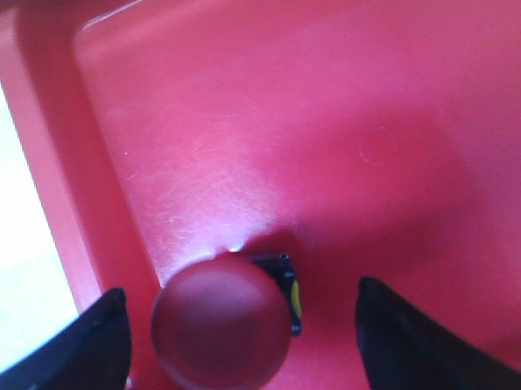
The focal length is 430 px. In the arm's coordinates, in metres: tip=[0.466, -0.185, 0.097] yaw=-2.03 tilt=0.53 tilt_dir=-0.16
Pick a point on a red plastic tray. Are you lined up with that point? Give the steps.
Red plastic tray: at (339, 135)
Where the gripper would land: (246, 317)
Gap right in the image ~ 0.031 m
Gap up in the image ~ 0.063 m
Image right, in the arm's axes = (cos(yaw), sin(yaw)) = (cos(-2.03), sin(-2.03)) = (-0.443, -0.896)
Image up, in the arm's axes = (-sin(yaw), cos(yaw)) = (0.896, -0.443)
Move = gap right * image right + gap up * image up = 0.031 * (-0.443, -0.896) + 0.063 * (0.896, -0.443) = (0.043, -0.056) m
Goal = tip + move = (0.466, -0.185) + (0.043, -0.056) = (0.509, -0.241) m
Distance to move = sqrt(0.043**2 + (-0.056)**2) = 0.071 m
Lined up (within 0.02 m)? 0.071 >= 0.02, so no
